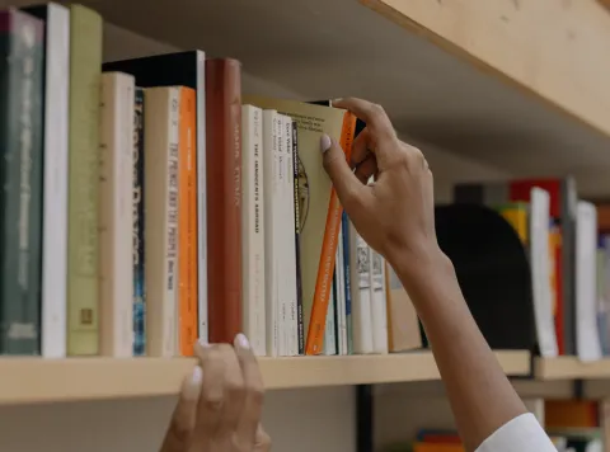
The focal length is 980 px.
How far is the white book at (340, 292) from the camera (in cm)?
105.5
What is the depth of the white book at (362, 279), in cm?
108.3
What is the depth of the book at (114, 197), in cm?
75.9
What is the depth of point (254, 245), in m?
0.915
